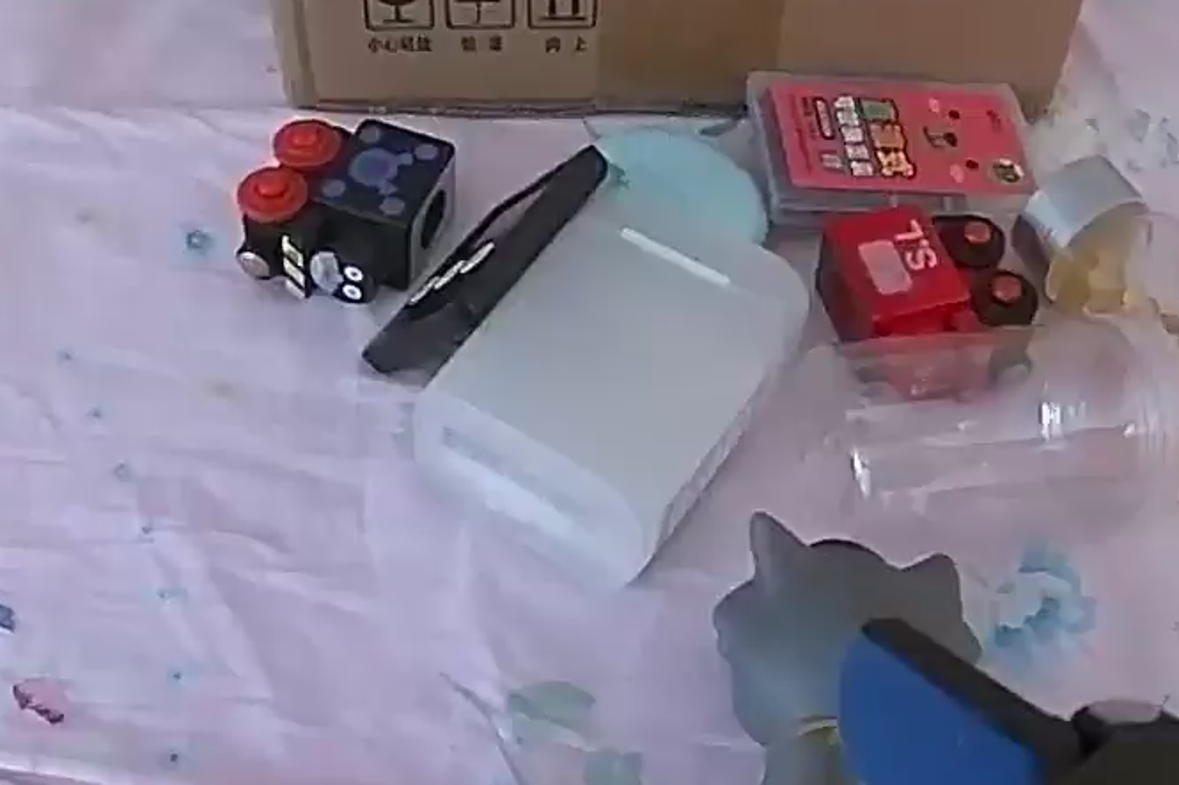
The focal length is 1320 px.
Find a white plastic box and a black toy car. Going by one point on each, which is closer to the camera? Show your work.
White plastic box: pixel (603, 396), depth ≈ 29.6 cm
Black toy car: pixel (339, 208), depth ≈ 35.0 cm
Comparison: 29.6 < 35.0
Answer: white plastic box
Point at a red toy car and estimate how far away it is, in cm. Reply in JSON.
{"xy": [919, 280], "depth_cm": 32.4}
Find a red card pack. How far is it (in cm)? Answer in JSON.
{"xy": [885, 140], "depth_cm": 36.4}
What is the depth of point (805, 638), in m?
0.249
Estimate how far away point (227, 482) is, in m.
0.326
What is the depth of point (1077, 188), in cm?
32.7
